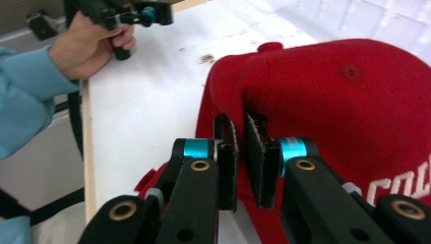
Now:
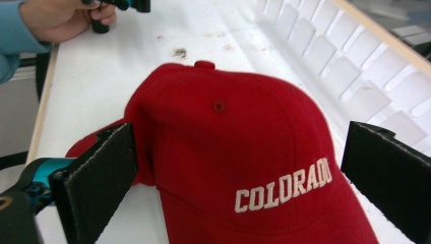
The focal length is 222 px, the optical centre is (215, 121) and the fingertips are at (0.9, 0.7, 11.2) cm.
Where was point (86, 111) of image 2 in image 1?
[132, 136]
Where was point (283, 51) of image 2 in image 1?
[312, 32]
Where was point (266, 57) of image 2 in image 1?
[298, 42]
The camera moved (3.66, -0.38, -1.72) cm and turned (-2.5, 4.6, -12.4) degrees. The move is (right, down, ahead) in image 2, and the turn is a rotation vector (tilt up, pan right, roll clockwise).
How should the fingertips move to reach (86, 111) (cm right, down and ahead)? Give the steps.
Match in image 1: (132, 136)
Lens distortion: small
Corrected for the turn = (132, 136) rotated by (2.5, -4.6, 12.4) degrees = (111, 106)
Parallax in x = 111 - 86 = 25 px
Pixels from centre = 111 - 215 = -104 px
Depth = (focal length * move right - pixels from centre * move ahead) / parallax = (222 * 3.66 - (-104) * (-1.72)) / 25 = (812.52 - 178.88) / 25 = 633.64 / 25 = 25.3 cm
Right of the camera = (x - centre x) * depth / focal length = (86 - 215) * 25.3 / 222 = -14.7 cm
Down from the camera = (y - centre y) * depth / focal length = (111 - 121) * 25.3 / 222 = -1.1 cm
From the fingertips = (right, down, depth) - fingertips = (-14.7, -1.1, 25.3) - (0.9, 0.7, 11.2) = (-15.6, -1.8, 14.1) cm
Between the fingers? no
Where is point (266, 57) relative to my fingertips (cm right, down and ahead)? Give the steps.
Match in image 1: (298, 42)
Lens distortion: small
Corrected for the turn = (298, 42) rotated by (2.5, -4.6, 12.4) degrees = (295, 51)
Parallax in x = 295 - 266 = 29 px
Pixels from centre = 295 - 215 = 80 px
Depth = (focal length * move right - pixels from centre * move ahead) / parallax = (222 * 3.66 - 80 * (-1.72)) / 29 = (812.52 - (-137.6)) / 29 = 950.12 / 29 = 32.8 cm
Right of the camera = (x - centre x) * depth / focal length = (266 - 215) * 32.8 / 222 = 7.5 cm
Down from the camera = (y - centre y) * depth / focal length = (57 - 121) * 32.8 / 222 = -9.5 cm
From the fingertips = (right, down, depth) - fingertips = (7.5, -9.5, 32.8) - (0.9, 0.7, 11.2) = (6.6, -10.2, 21.6) cm
Between the fingers? no
